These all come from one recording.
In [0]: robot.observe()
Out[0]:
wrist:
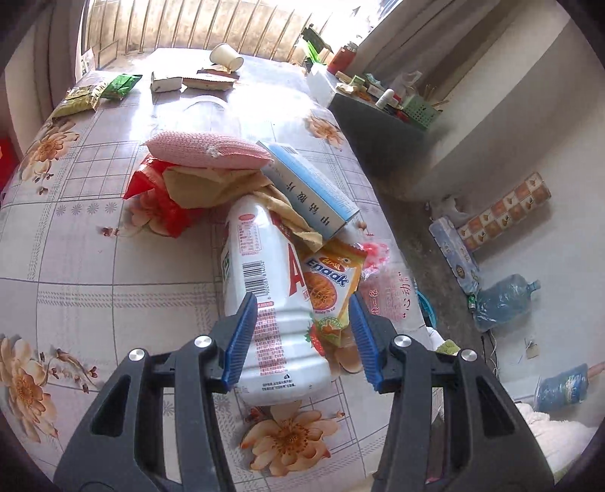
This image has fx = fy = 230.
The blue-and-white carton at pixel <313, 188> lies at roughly 22.6 cm from the camera.
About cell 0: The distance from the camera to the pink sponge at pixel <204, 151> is 14.7 cm.
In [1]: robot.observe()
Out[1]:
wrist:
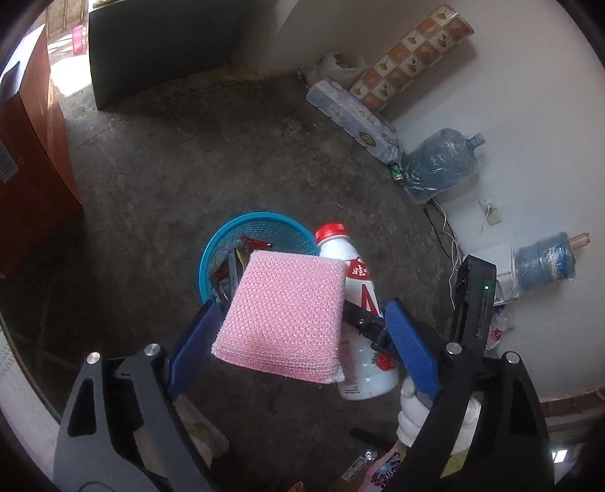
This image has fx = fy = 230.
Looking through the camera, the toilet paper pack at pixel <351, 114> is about 88.9 cm away.
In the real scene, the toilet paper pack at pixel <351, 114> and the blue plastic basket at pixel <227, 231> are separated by 80.7 cm, point to point.
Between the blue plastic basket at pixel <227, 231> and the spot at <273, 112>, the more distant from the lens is the spot at <273, 112>.
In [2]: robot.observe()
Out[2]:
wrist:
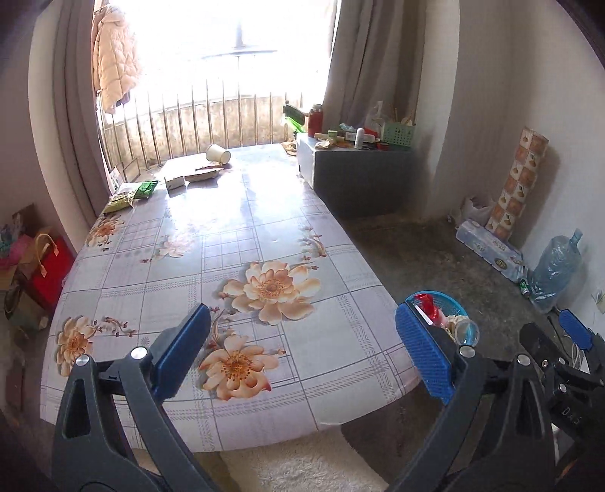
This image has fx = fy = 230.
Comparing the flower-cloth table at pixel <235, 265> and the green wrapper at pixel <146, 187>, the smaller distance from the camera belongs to the flower-cloth table.
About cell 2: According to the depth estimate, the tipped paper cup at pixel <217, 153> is 76.1 cm from the camera.
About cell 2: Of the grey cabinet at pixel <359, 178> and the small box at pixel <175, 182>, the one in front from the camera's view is the small box.
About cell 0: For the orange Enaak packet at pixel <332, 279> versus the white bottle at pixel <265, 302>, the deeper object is the orange Enaak packet.
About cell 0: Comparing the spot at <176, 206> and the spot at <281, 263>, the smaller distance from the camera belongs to the spot at <281, 263>.
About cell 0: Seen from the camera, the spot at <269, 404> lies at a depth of 11.7 cm.
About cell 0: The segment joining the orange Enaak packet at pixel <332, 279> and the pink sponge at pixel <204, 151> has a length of 15.7 cm.
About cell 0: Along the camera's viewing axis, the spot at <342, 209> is 23.0 cm out.
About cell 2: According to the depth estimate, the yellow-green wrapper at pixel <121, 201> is 46.8 cm from the camera.
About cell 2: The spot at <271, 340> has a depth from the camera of 25.4 cm.
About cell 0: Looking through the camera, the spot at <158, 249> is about 18.5 cm away.
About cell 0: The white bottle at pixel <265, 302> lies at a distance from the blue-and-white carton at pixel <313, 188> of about 12.9 cm.
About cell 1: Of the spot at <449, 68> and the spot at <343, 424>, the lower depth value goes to the spot at <343, 424>.
